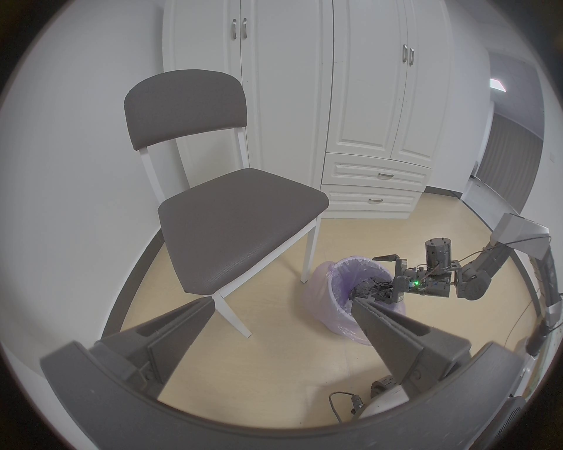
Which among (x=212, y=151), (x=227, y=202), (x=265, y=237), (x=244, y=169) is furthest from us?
(x=212, y=151)

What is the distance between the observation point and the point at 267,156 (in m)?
0.741

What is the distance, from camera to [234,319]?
35.8 cm

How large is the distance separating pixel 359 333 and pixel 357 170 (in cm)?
78.2

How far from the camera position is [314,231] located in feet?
1.504

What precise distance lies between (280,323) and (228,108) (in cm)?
79.5

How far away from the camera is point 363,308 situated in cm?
7.6

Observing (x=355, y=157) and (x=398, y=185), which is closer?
(x=355, y=157)

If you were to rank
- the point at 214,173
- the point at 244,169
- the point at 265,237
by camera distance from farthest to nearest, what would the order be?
1. the point at 214,173
2. the point at 244,169
3. the point at 265,237

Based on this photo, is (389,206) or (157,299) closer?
(157,299)

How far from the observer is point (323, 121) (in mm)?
621

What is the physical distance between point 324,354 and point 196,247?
553 millimetres

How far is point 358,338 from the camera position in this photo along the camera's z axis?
0.335 meters

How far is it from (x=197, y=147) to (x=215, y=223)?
2.076 ft

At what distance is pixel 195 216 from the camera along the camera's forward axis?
0.325 metres

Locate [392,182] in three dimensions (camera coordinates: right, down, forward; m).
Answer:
(0.705, -0.273, 0.805)

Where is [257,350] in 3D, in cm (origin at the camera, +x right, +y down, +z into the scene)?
(-8.3, 44.8, 44.8)

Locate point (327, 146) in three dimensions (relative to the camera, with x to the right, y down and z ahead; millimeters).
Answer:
(235, -407, 699)

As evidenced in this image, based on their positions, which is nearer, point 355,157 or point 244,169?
point 244,169

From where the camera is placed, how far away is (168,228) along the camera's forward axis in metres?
0.300

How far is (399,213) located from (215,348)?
1377 mm

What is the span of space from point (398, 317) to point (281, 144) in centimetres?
79.1

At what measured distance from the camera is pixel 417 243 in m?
0.817
